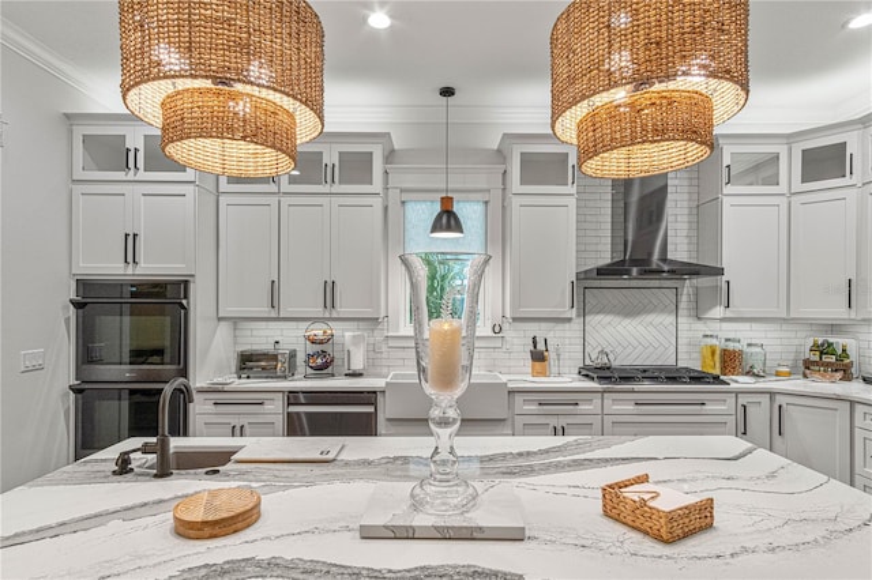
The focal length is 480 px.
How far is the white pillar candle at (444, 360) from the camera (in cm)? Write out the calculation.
Edge pixels: (445, 319), (444, 392)
Physical span ~ 19.3 cm
Span in the image = sqrt((445 - 444)**2 + (392 - 319)**2) = 73 px
Distance from the camera = focal length * physical span / span in the image = 480 * 19.3 / 73 = 126.9 cm
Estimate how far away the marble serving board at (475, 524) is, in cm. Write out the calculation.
Edge pixels: (362, 514), (524, 515)
Physical span ~ 38.2 cm
Span in the image = sqrt((524 - 362)**2 + (515 - 514)**2) = 162 px
Distance from the camera = focal length * physical span / span in the image = 480 * 38.2 / 162 = 113.2 cm
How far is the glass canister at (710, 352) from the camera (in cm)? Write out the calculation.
Edge pixels: (709, 334), (710, 373)
Physical span ~ 30.4 cm
Span in the image = sqrt((710 - 709)**2 + (373 - 334)**2) = 39 px
Distance from the camera = focal length * physical span / span in the image = 480 * 30.4 / 39 = 374.2 cm
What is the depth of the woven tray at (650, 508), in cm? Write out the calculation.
Edge pixels: (601, 487), (711, 527)
Physical span ~ 27.8 cm
Span in the image = sqrt((711 - 601)**2 + (527 - 487)**2) = 117 px
Distance from the camera = focal length * physical span / span in the image = 480 * 27.8 / 117 = 114.1 cm
